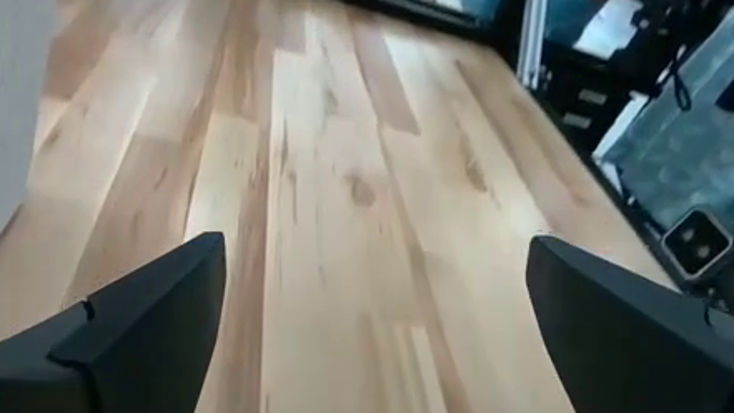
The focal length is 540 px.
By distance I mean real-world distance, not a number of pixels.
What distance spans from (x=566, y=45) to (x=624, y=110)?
0.157 m

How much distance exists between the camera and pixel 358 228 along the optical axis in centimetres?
31.7

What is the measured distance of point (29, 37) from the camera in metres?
0.196

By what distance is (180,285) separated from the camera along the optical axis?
0.265 feet

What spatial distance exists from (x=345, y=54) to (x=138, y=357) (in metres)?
0.466

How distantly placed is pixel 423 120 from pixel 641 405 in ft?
1.270

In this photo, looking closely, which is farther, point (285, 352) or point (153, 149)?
point (153, 149)

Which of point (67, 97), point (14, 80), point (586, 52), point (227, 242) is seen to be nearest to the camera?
point (14, 80)

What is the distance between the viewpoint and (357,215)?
0.325 metres

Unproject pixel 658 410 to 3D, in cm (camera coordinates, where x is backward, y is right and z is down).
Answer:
(-7.6, 3.9, 2.7)

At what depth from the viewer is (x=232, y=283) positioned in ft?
0.829

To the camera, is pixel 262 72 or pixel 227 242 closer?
pixel 227 242

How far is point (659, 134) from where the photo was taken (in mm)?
2415

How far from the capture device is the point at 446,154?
423 millimetres

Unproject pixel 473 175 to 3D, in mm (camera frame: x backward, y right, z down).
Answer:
(-413, 80, -24)

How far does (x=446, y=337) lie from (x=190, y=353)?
0.679 ft

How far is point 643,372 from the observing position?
0.258 feet

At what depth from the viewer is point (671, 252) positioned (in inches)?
17.30

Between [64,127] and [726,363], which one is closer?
[726,363]

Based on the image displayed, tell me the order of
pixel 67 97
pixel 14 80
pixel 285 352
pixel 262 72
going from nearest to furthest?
pixel 14 80, pixel 285 352, pixel 67 97, pixel 262 72

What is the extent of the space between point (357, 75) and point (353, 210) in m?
0.191

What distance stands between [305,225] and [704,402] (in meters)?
0.246

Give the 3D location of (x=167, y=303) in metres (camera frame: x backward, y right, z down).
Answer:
(-0.076, -0.029, 0.014)
